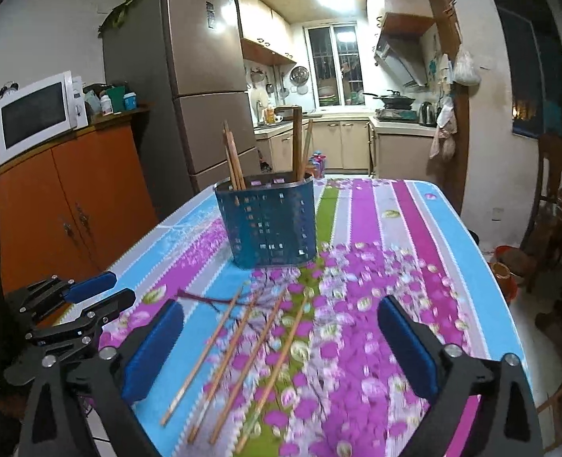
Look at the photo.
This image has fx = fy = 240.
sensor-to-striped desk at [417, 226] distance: 44.7 cm
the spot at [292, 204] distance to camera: 34.2 cm
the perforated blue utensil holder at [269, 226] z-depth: 36.4 cm
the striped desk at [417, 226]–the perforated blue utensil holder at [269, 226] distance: 31.1 cm
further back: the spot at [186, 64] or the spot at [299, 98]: the spot at [299, 98]
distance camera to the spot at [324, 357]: 24.4 cm
